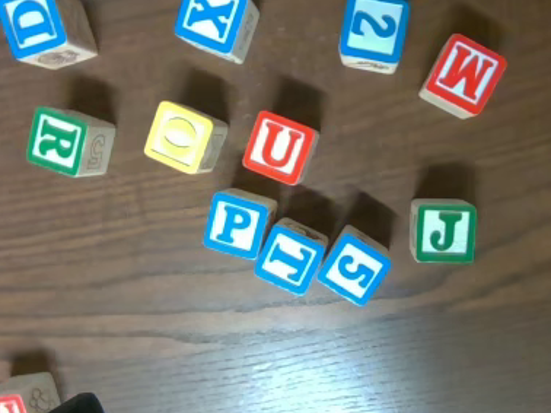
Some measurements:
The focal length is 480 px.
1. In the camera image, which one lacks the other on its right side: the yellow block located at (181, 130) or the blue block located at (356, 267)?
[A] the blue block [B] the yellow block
[A] the blue block
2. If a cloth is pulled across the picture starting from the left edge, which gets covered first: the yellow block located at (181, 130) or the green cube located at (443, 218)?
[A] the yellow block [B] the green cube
[A] the yellow block
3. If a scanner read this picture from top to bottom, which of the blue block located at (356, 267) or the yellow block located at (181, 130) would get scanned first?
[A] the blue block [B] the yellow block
[B] the yellow block
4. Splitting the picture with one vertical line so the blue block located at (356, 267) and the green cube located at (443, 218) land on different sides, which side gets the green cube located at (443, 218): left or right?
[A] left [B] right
[B] right
